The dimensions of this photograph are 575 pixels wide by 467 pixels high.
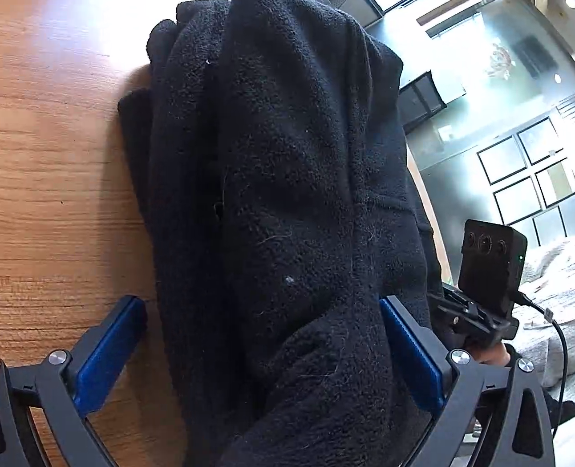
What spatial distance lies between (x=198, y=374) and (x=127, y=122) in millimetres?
132

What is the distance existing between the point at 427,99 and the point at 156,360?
1918mm

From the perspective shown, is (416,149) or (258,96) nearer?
(258,96)

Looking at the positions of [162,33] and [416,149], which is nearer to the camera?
[162,33]

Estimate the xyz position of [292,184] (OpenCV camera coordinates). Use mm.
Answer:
(2, -16, 91)

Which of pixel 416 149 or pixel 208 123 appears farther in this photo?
pixel 416 149

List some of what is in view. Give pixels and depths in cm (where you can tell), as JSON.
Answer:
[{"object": "wooden table", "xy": [15, 149]}, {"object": "thick black fleece garment", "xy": [273, 176], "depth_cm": 9.0}]

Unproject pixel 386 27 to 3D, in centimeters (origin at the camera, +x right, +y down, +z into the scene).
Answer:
(86.1, -167.2, 170.4)

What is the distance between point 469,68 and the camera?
4.888 feet

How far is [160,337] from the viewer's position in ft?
0.372

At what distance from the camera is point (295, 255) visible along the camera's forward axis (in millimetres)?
90

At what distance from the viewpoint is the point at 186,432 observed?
103mm

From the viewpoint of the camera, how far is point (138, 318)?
97 mm

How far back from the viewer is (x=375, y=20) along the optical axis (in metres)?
1.767

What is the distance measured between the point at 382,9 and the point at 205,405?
8.691ft

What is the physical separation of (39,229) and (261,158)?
101 millimetres

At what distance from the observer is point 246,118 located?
0.087 meters

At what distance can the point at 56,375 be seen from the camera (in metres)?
0.048
